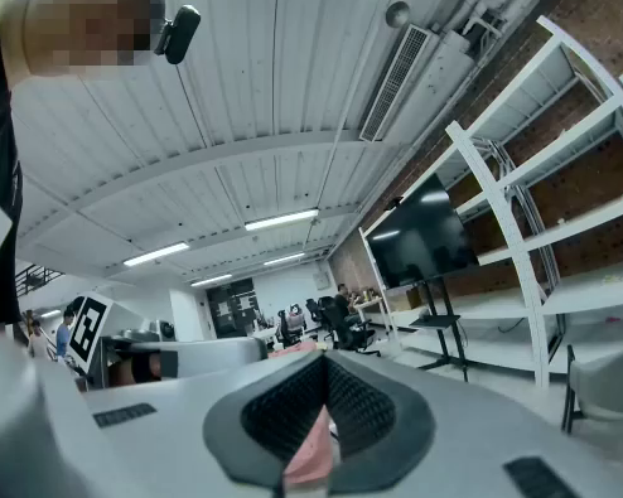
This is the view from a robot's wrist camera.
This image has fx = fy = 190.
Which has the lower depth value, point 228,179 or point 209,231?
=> Point 228,179
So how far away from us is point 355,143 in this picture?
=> ~1.99 m
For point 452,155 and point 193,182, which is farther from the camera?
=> Point 193,182
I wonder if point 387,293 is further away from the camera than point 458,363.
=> Yep
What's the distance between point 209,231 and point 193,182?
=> ~1.32 m
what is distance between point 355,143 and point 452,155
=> ~1.14 m
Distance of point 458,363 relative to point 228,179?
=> ~3.34 m
